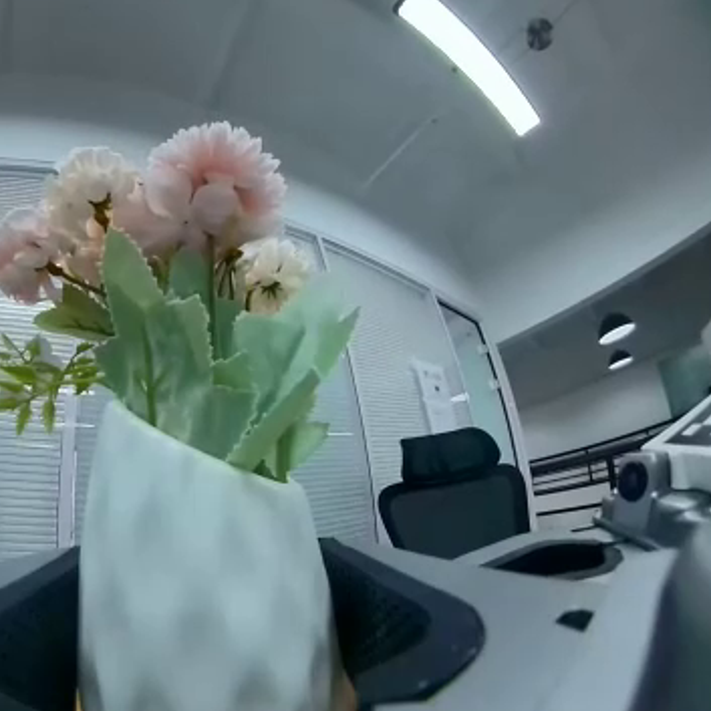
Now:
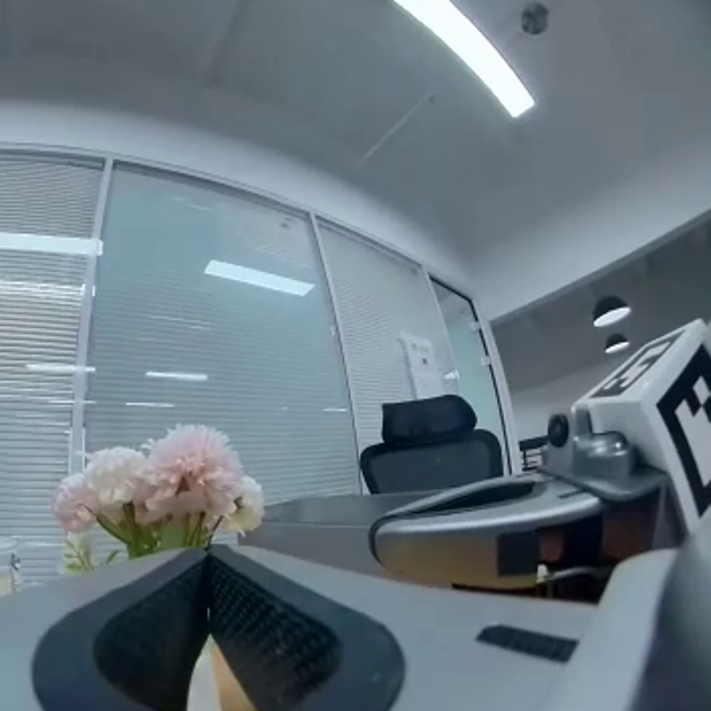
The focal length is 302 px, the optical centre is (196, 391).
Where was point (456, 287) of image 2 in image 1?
[463, 310]
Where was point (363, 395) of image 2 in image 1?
[376, 423]
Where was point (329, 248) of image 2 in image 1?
[336, 272]
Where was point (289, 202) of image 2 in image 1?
[296, 223]
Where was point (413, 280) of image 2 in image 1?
[422, 305]
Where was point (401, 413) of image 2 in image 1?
[420, 450]
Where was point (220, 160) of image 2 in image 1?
hidden
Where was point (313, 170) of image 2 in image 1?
[319, 191]
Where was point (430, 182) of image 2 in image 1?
[434, 203]
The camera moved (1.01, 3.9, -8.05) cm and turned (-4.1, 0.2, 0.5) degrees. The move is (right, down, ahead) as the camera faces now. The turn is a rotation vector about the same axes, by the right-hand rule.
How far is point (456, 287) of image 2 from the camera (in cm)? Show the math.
In image 1: (463, 310)
Lens distortion: too large to triangulate
Depth ≈ 198.2 cm
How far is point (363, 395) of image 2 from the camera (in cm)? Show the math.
In image 1: (376, 423)
Lens distortion: too large to triangulate
Depth ≈ 125.8 cm
